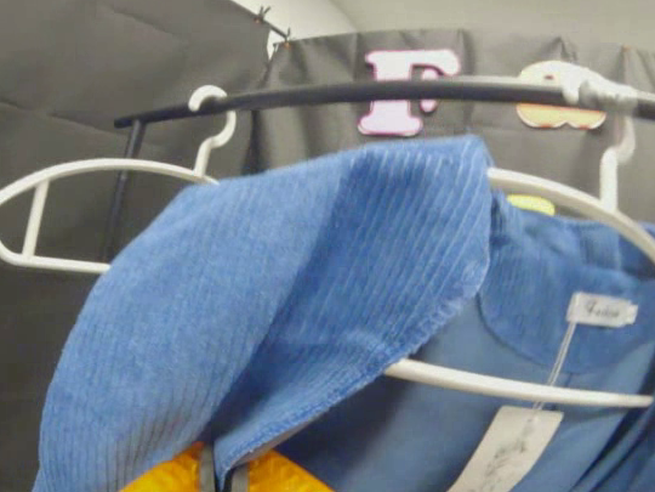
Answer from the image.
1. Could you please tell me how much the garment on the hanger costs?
Sorry, I can't tell its price.
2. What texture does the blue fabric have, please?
Ribbed, with fine parallel ridges.
3. Who is nearer to the camera, the blue corduroy jacket located at column 284, row 310 or the black rail located at column 405, row 91? Answer in a sentence.
Of the black rail located at column 405, row 91 and the blue corduroy jacket located at column 284, row 310, the one nearer the lens is the blue corduroy jacket.
4. How far away from the viewer does the spot at column 467, row 209 sit in cm? Answer in a sentence.
Relative to the camera, the spot at column 467, row 209 sits at a depth of 11.6 centimeters.
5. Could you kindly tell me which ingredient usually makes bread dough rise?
Yeast.
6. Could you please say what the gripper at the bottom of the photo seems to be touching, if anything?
Its yellow-orange fingers appear to be at the lower edge of the blue fabric, though I can't be sure they are gripping it.
